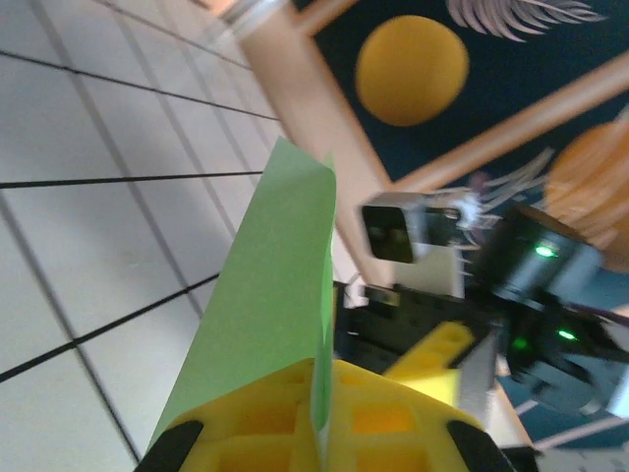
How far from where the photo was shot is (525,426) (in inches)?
26.89

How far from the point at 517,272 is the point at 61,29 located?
409 millimetres

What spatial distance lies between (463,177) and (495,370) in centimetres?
50.6

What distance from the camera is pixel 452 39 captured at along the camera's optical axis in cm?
62.7

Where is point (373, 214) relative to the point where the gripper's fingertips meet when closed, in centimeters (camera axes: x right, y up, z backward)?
(3.8, 4.9, -15.4)

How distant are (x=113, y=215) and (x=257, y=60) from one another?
55.9 centimetres

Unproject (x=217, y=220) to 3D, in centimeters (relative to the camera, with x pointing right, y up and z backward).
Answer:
(-9.5, 1.7, -38.7)

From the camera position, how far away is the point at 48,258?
226 mm

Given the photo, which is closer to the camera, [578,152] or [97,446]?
[97,446]

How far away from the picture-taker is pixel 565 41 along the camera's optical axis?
0.578m

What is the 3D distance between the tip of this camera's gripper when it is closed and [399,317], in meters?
0.177

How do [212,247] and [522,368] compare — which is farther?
[212,247]

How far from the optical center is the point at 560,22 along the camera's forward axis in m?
0.577

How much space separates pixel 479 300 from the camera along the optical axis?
11.38 inches

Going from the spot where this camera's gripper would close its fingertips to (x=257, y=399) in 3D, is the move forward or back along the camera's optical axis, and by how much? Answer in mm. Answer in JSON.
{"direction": "back", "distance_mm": 22}

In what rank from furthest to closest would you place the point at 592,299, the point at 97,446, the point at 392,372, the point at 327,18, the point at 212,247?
1. the point at 327,18
2. the point at 592,299
3. the point at 212,247
4. the point at 97,446
5. the point at 392,372

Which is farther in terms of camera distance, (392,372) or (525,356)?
(525,356)

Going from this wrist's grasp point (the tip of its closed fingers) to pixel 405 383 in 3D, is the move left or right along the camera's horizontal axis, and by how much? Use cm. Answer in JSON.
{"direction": "right", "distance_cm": 4.0}

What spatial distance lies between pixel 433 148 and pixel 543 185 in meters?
0.181

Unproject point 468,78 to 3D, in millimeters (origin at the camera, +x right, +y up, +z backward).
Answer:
(253, 260, -628)

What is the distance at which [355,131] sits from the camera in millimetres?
696

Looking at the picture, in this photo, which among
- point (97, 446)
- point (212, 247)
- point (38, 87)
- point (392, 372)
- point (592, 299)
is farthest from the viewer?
point (592, 299)

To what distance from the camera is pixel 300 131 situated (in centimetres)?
72.4

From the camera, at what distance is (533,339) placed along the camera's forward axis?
0.941 feet

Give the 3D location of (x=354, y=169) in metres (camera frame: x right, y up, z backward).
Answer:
(0.075, 0.124, -0.706)

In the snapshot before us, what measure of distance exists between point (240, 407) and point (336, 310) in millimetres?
208

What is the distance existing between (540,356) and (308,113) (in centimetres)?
56.7
